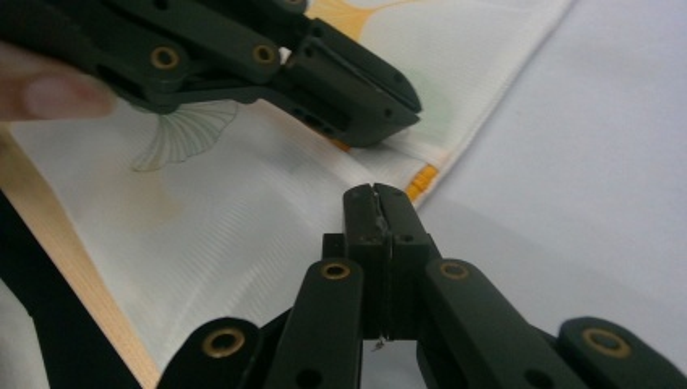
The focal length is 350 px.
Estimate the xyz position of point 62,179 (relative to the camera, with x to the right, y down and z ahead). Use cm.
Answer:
(-12.7, -0.7, 15.9)

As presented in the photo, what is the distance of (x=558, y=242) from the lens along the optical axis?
0.10 meters

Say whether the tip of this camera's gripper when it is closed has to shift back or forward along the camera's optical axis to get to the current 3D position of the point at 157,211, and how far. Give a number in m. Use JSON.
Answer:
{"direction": "forward", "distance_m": 0.023}

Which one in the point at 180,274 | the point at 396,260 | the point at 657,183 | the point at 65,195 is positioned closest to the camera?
the point at 396,260

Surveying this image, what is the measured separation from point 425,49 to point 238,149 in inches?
3.14

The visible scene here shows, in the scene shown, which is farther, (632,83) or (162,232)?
(162,232)

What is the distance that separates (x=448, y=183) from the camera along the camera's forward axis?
0.11 meters

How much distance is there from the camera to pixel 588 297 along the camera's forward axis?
0.09 meters

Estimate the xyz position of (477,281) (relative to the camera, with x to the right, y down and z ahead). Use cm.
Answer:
(2.4, 1.5, 6.2)

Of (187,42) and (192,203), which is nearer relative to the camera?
(187,42)

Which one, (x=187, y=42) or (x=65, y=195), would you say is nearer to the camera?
(x=187, y=42)

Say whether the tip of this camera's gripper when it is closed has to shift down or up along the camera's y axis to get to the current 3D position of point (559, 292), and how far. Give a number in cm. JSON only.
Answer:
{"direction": "down", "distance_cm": 1.9}

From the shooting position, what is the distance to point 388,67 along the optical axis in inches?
3.91

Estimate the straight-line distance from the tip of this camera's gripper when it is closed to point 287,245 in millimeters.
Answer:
29

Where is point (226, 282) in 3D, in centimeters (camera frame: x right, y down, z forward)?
(-3.9, 2.9, 11.6)

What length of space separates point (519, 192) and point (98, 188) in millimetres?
164

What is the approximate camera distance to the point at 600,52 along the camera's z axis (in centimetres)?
11.2

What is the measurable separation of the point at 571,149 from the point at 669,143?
2.4cm

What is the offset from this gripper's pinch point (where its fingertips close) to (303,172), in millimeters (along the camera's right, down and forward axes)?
(-23, -14, 12)

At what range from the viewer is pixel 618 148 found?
100 mm

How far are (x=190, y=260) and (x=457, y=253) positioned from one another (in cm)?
9.0

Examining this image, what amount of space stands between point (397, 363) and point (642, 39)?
12.5 centimetres

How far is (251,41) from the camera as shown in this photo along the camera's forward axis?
0.267ft

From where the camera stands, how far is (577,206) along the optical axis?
0.320 ft

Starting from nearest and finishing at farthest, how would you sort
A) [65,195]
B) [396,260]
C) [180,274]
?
[396,260]
[180,274]
[65,195]

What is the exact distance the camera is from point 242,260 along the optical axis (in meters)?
0.12

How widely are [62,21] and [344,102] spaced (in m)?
0.06
